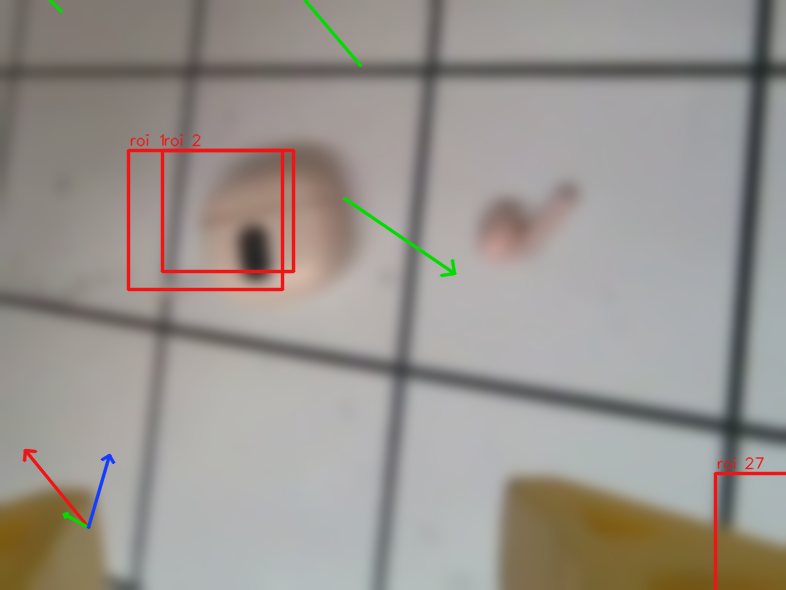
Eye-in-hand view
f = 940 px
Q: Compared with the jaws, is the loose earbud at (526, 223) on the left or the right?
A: Right
